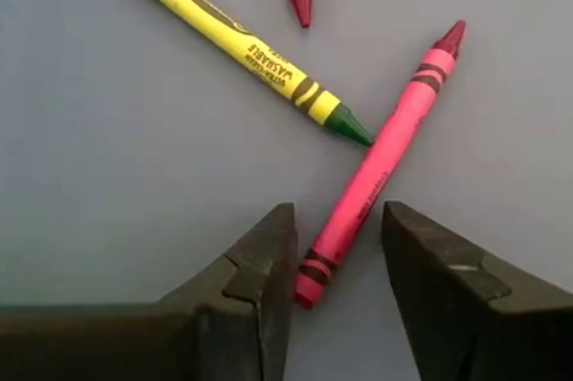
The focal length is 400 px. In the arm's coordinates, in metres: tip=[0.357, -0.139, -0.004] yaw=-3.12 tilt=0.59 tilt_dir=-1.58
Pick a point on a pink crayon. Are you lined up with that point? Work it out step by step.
Pink crayon: pixel (381, 172)
Going straight down, the gripper lands at: (338, 226)
Gap right in the picture ~ 0.010 m
Gap up in the picture ~ 0.014 m
Picture right, in the arm's axes = (cos(yaw), sin(yaw)) = (cos(-3.12), sin(-3.12)) = (-1.000, -0.022)
Picture up, in the arm's axes = (-sin(yaw), cos(yaw)) = (0.022, -1.000)
Move = gap right * picture right + gap up * picture up = 0.010 * (-1.000, -0.022) + 0.014 * (0.022, -1.000) = (-0.010, -0.014) m
Goal = tip + move = (0.357, -0.139) + (-0.010, -0.014) = (0.347, -0.153) m
Distance to move = sqrt((-0.010)**2 + (-0.014)**2) = 0.017 m
Lined up (within 0.02 m)? 0.017 < 0.02, so yes
